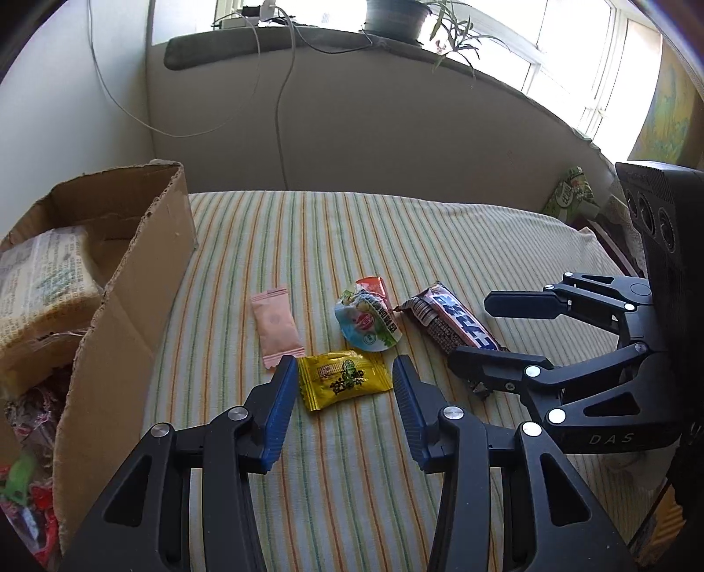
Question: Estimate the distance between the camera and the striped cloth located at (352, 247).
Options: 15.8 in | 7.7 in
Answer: 7.7 in

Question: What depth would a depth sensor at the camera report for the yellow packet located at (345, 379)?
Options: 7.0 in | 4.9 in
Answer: 4.9 in

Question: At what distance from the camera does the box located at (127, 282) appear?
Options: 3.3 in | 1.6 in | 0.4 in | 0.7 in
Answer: 3.3 in

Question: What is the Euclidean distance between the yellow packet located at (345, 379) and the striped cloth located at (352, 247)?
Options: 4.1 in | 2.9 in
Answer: 4.1 in

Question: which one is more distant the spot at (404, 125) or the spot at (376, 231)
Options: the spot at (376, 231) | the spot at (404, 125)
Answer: the spot at (404, 125)

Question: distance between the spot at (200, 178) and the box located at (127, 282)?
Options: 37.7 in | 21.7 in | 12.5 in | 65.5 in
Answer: 21.7 in

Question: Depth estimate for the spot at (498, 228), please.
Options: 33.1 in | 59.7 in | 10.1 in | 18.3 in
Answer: 10.1 in

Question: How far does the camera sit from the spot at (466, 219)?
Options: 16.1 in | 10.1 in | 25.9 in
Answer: 10.1 in

